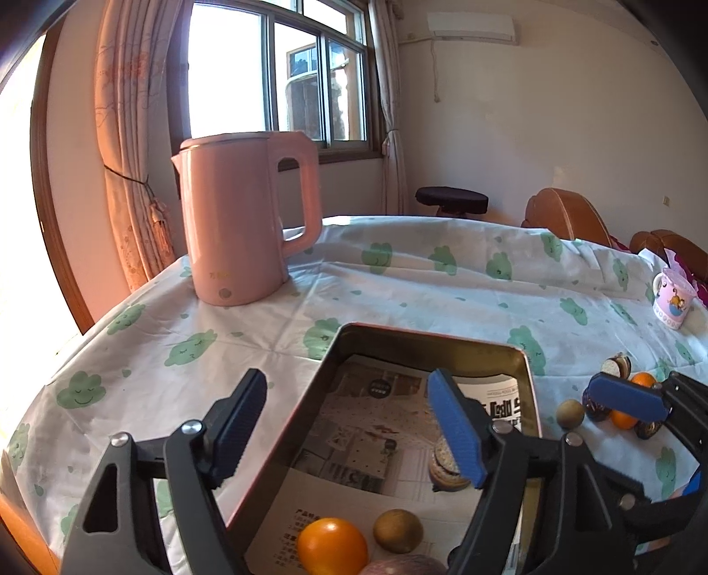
Can you tell if the tin tray at (529, 376) is more than 10 cm away from the camera? Yes
Of the two, the brown round fruit at (398, 530) and the pink electric kettle at (248, 217), which one is farther back? Use a full sentence. Of the brown round fruit at (398, 530) and the pink electric kettle at (248, 217), the one with the larger depth is the pink electric kettle.
Between the tin tray at (529, 376) and the brown round fruit at (398, 530), what's the distance? Use a full sentence. Between the tin tray at (529, 376) and the brown round fruit at (398, 530), the distance is 13.1 cm.
Looking at this photo, is the surface at (275, 298) or the surface at (545, 224) farther from where the picture was taken? Use a full sentence. Checking the surface at (275, 298) against the surface at (545, 224), the farther from the camera turns out to be the surface at (545, 224).
